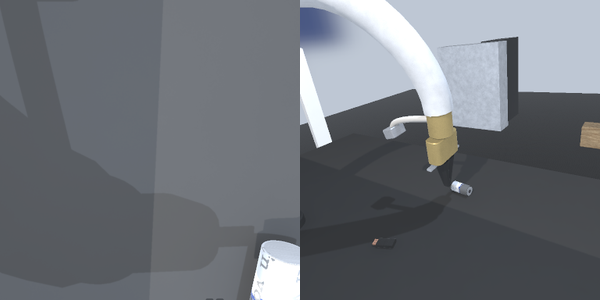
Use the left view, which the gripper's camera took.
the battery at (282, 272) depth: 16.9 cm
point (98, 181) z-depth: 18.0 cm
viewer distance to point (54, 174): 17.8 cm
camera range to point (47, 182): 17.8 cm
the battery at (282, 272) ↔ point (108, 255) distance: 8.8 cm
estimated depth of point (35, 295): 19.2 cm
